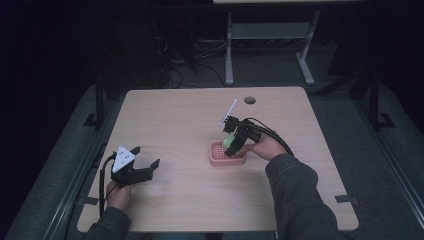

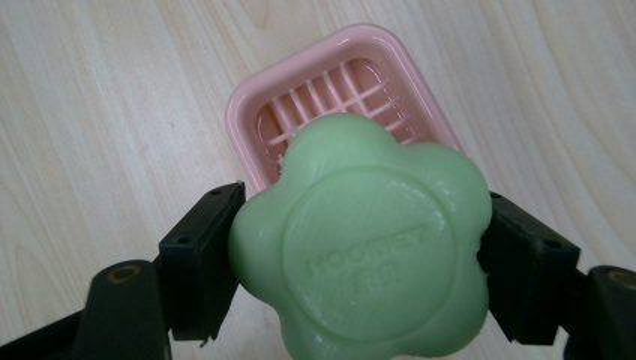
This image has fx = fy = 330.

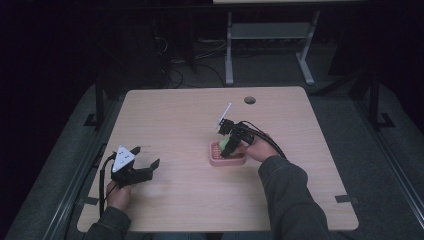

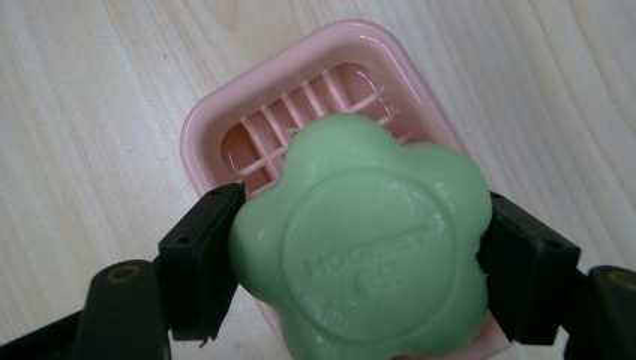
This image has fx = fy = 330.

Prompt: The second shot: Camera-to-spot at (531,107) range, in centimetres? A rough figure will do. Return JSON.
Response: {"estimate_cm": 17}

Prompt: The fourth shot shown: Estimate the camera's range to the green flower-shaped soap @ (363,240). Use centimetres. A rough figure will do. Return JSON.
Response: {"estimate_cm": 7}

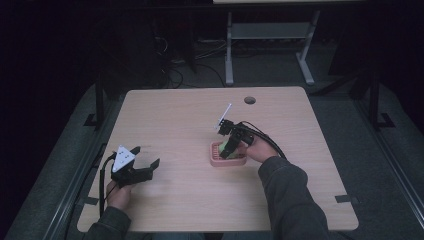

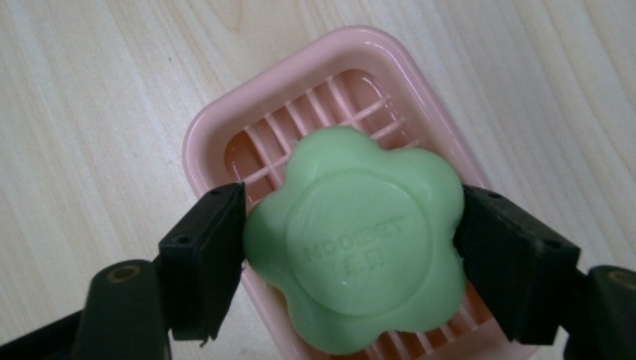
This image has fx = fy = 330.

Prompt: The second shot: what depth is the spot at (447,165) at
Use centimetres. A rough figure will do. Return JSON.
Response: {"estimate_cm": 7}

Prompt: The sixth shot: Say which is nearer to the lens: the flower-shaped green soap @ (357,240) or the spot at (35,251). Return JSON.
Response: {"estimate": "flower-shaped green soap @ (357,240)"}

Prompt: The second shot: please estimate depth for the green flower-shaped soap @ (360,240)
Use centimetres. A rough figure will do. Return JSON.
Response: {"estimate_cm": 7}

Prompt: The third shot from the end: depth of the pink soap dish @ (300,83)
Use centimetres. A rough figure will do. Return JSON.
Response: {"estimate_cm": 12}

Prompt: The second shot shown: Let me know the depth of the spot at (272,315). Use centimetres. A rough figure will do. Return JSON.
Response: {"estimate_cm": 17}

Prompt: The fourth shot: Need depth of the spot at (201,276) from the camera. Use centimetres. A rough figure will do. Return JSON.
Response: {"estimate_cm": 7}

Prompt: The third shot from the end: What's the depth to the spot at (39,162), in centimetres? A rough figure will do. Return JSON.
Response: {"estimate_cm": 15}

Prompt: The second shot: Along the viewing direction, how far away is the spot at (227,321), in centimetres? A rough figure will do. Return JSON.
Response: {"estimate_cm": 17}

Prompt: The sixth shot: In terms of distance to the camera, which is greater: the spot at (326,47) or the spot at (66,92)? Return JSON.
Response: {"estimate": "spot at (66,92)"}

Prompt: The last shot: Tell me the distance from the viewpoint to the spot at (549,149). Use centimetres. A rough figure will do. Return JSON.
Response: {"estimate_cm": 13}

